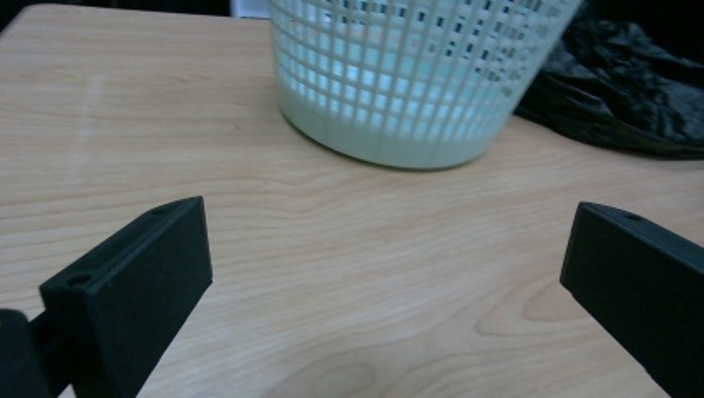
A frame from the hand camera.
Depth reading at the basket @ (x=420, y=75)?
About 203 mm.
